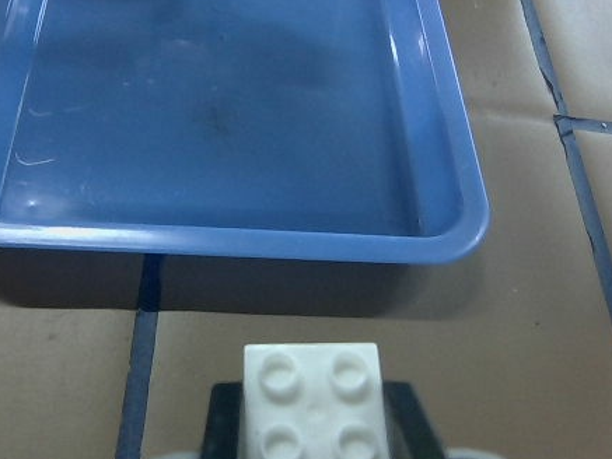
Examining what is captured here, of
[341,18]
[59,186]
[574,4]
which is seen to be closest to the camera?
[59,186]

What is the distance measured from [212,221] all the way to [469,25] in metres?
0.239

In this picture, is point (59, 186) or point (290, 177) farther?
point (290, 177)

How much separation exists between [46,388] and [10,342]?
0.089ft

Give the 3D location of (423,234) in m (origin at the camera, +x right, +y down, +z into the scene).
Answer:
(0.060, 0.002, 0.342)

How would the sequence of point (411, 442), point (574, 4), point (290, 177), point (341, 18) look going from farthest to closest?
point (574, 4) → point (341, 18) → point (290, 177) → point (411, 442)

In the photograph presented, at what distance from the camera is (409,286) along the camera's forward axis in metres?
0.332

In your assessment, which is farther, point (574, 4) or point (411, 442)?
point (574, 4)

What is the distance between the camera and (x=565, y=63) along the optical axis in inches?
17.39

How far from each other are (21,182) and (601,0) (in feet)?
1.388

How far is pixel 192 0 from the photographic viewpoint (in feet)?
1.336

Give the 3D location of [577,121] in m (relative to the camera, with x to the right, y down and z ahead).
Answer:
(0.169, -0.068, 0.415)

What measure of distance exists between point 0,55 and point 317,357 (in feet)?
0.880

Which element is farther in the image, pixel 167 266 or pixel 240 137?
pixel 240 137

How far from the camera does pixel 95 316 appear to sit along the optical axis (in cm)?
29.3

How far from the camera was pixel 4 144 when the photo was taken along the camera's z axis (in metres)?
0.324

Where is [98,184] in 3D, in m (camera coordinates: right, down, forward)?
(-0.106, -0.023, 0.328)

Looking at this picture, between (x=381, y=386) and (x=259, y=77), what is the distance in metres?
0.267

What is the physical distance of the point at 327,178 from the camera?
0.356 meters

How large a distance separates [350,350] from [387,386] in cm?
1.2

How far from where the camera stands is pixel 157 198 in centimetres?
33.0

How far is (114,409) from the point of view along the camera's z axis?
0.904ft

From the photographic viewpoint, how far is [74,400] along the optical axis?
27.4 centimetres
